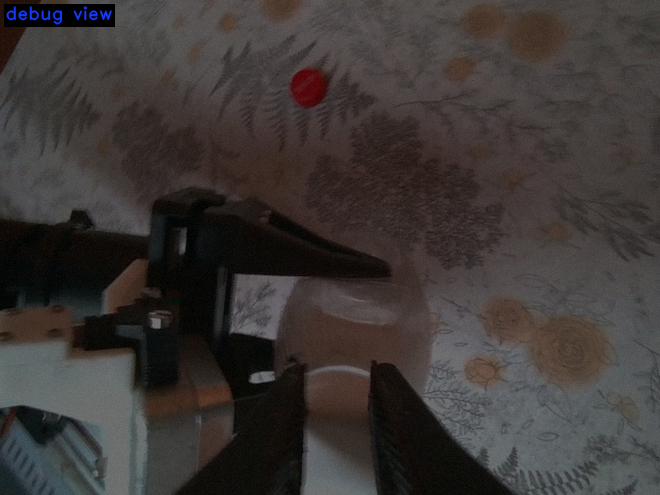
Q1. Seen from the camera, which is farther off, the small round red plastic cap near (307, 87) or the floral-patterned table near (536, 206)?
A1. the small round red plastic cap

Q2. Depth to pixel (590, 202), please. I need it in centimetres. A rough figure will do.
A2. 26cm

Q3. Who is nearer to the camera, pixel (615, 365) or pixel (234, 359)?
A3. pixel (234, 359)

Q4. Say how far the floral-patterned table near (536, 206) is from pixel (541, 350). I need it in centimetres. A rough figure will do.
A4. 10cm

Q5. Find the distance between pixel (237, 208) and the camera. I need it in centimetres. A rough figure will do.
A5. 16cm

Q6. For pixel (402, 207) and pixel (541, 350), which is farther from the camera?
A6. pixel (402, 207)

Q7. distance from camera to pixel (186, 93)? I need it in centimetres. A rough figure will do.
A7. 38cm

